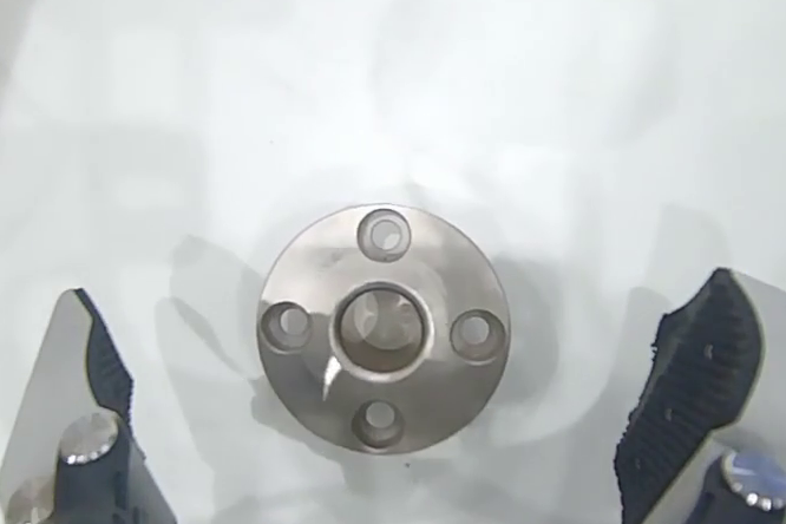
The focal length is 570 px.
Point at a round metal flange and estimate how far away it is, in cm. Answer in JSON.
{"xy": [380, 329], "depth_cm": 12.5}
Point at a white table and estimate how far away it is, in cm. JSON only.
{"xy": [11, 77], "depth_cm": 15.3}
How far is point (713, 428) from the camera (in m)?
0.075
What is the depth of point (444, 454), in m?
0.149
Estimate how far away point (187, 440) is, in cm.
15.6
